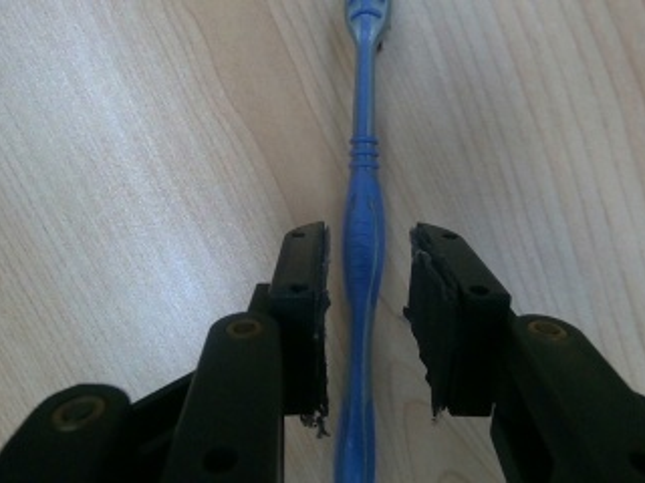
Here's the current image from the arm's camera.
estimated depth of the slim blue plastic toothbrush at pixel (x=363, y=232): 129 millimetres.
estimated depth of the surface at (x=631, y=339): 151 millimetres.
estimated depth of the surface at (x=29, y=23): 126 millimetres.
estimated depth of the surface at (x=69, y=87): 128 millimetres.
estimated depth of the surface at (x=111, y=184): 132 millimetres.
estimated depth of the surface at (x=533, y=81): 140 millimetres.
